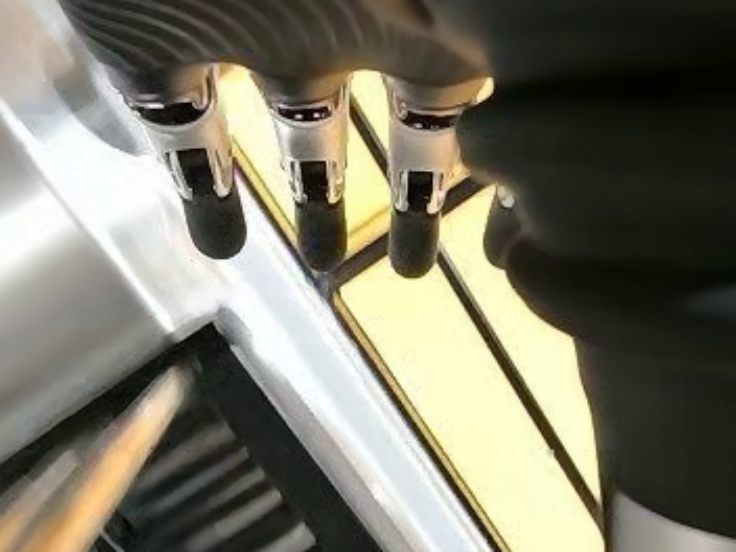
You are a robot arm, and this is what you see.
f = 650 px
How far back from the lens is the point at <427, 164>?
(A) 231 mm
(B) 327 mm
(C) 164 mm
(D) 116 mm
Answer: C
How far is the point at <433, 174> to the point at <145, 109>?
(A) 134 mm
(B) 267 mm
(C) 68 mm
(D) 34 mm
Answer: C
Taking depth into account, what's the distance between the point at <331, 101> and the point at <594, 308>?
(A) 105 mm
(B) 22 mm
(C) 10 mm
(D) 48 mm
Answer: A
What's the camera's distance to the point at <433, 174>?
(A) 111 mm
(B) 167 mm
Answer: B
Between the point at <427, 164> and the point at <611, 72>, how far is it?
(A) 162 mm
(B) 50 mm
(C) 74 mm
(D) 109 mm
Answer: D
